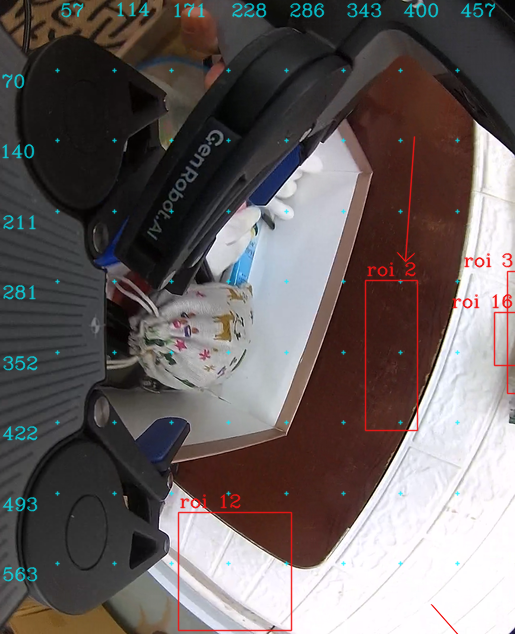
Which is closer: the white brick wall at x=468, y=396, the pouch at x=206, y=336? The pouch.
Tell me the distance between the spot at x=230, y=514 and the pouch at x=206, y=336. 26.0 cm.
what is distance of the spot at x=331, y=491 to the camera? 26.8 cm.
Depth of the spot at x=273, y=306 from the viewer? 32.4 cm.
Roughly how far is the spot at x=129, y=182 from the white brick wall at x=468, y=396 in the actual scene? 32.9 cm.
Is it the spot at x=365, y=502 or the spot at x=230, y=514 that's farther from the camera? The spot at x=230, y=514.
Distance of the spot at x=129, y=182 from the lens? 6.7 cm.
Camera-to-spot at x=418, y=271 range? 25.9 cm.
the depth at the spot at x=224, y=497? 32.8 cm.
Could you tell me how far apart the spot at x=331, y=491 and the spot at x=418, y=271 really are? 24.1 cm.
